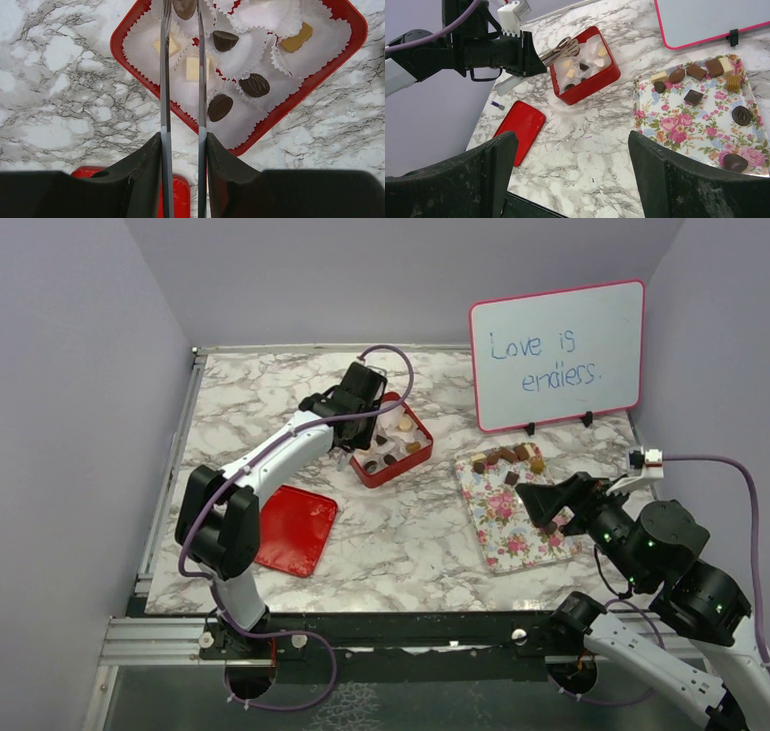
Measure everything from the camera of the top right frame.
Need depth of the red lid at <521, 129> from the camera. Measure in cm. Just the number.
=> 64.6
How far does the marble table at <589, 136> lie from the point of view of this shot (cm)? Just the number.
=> 50.6
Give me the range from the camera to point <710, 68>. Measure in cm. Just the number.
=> 39.8
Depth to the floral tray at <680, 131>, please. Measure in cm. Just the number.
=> 39.3
